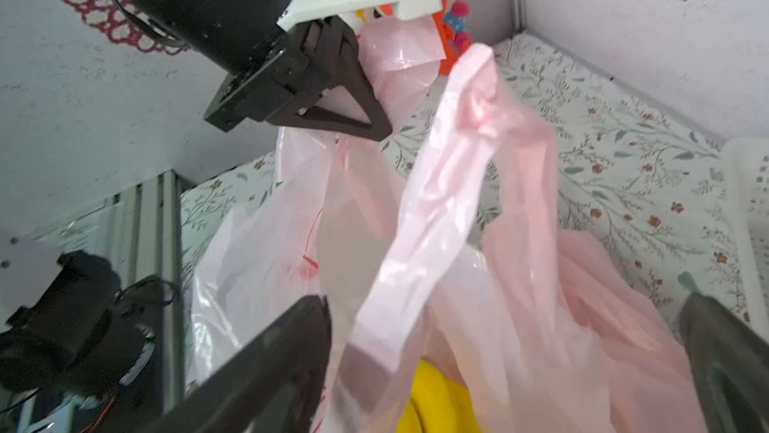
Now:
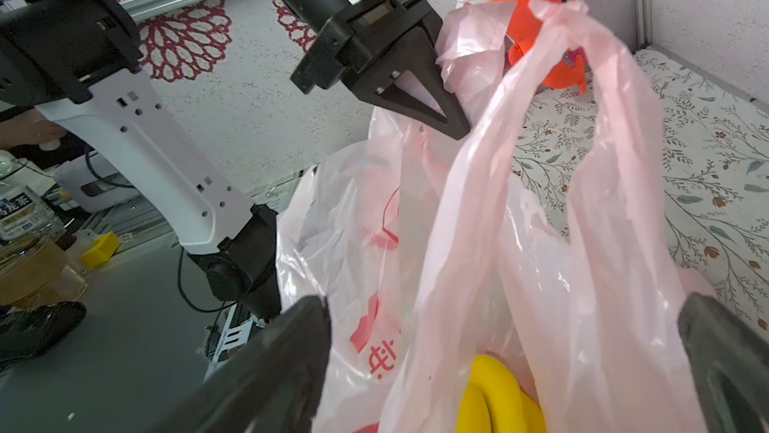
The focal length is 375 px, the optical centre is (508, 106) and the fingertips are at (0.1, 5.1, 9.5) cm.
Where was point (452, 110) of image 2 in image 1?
[376, 115]
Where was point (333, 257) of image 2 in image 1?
[261, 296]
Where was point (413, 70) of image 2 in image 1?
[347, 85]
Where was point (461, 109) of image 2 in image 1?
[384, 112]
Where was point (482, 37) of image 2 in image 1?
[423, 51]
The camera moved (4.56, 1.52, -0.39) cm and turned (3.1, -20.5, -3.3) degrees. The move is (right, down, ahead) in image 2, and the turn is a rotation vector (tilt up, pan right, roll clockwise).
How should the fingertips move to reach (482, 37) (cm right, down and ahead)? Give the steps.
In image 1: (423, 51)
Lens distortion: small
Without the rotation = (423, 51) rotated by (-3.1, 20.5, 3.3) degrees = (562, 72)
Disparity in x = 562 - 482 = 80 px
Pixels from centre = 562 - 508 = 54 px
Depth = (focal length * move right - pixels from centre * move ahead) / disparity = (375 * 4.56 - 54 * (-0.39)) / 80 = (1710 - (-21.06)) / 80 = 1731.06 / 80 = 21.6 cm
Right of the camera ~ -1.5 cm
Down from the camera ~ -3.7 cm
Offset = (right, down, depth) - fingertips = (-1.5, -3.7, 21.6) - (0.1, 5.1, 9.5) = (-1.6, -8.8, 12.1) cm
Would closing now pinch that exact spot? no
